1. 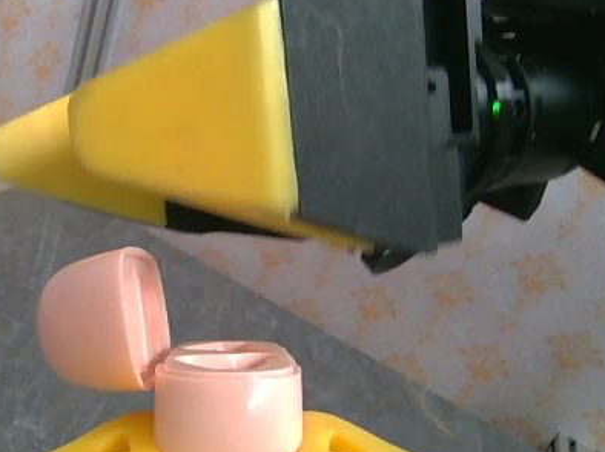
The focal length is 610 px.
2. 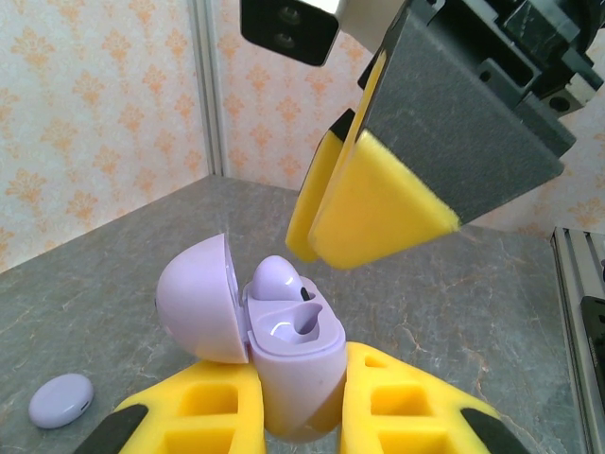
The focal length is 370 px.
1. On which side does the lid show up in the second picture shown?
Left.
